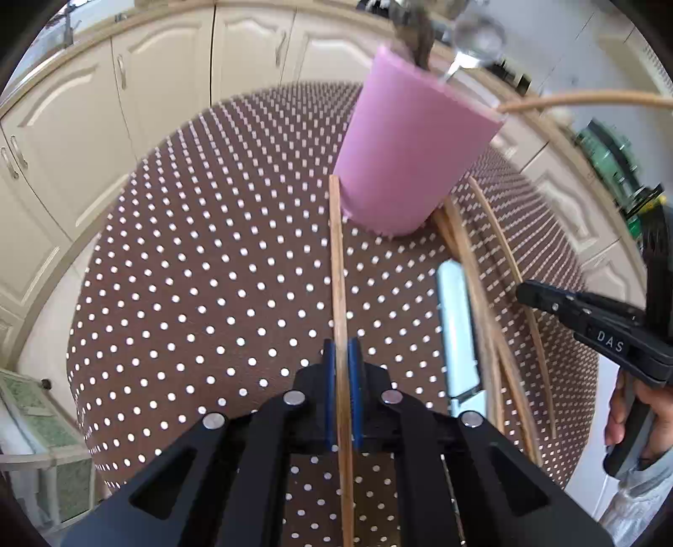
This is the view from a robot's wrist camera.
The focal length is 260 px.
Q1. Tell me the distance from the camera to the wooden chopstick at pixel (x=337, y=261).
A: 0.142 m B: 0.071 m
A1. A

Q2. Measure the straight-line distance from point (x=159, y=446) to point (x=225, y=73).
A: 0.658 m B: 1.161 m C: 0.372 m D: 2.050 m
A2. B

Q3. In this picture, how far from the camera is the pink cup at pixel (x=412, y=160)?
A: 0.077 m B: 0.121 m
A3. B

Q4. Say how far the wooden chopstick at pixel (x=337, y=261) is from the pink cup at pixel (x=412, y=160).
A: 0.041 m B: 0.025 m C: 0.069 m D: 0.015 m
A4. C

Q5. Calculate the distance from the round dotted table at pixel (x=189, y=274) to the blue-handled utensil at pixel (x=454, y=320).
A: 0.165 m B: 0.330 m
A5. A

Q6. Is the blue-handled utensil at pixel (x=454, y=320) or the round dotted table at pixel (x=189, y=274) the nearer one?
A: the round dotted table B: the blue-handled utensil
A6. A

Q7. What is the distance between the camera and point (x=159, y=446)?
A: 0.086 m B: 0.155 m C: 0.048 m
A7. A

